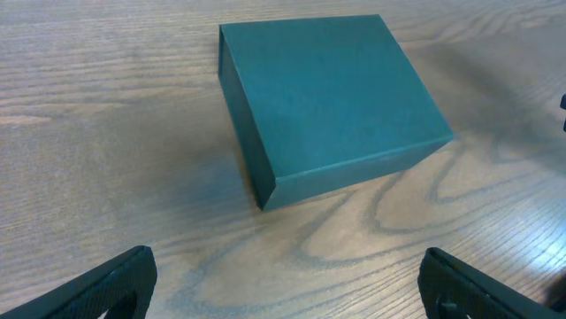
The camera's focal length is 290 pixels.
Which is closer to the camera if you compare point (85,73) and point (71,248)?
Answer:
Point (71,248).
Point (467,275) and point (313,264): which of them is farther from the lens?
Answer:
Point (313,264).
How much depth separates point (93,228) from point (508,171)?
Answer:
146 mm.
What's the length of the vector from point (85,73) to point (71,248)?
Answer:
196 mm.
